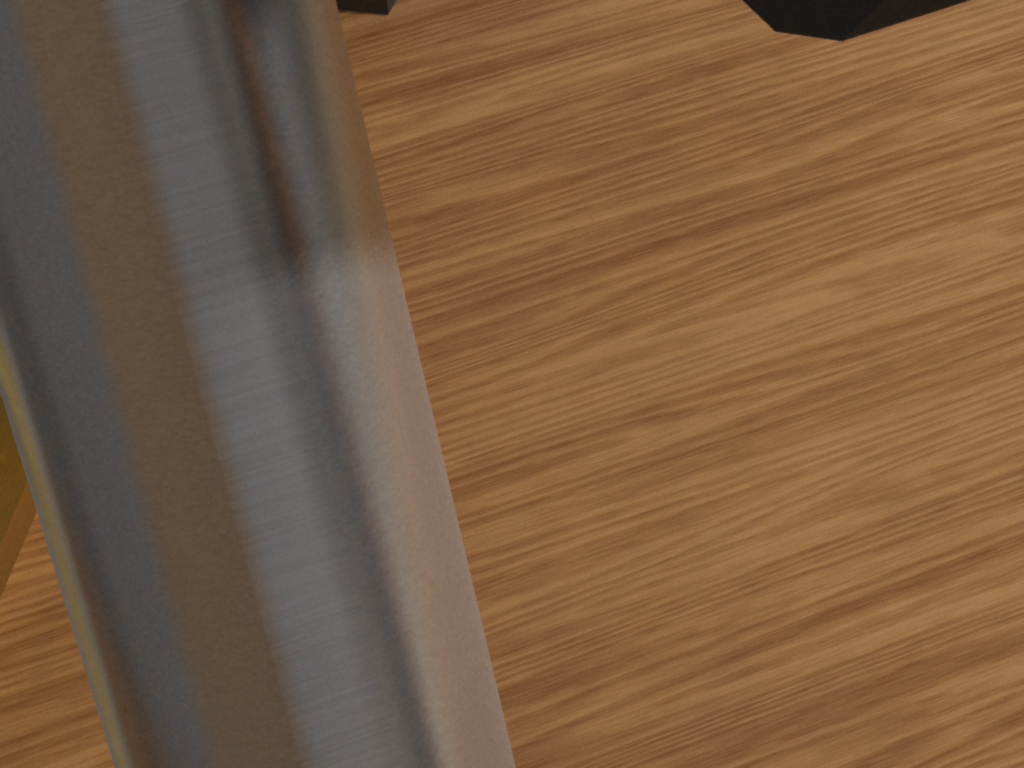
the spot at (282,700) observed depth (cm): 37.2
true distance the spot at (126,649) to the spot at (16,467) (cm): 38.5
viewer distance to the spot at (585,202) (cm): 86.1
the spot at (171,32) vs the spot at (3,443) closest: spot at (171,32)
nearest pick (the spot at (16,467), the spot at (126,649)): spot at (126,649)
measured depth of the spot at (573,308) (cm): 81.7
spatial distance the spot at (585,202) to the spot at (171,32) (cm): 53.0
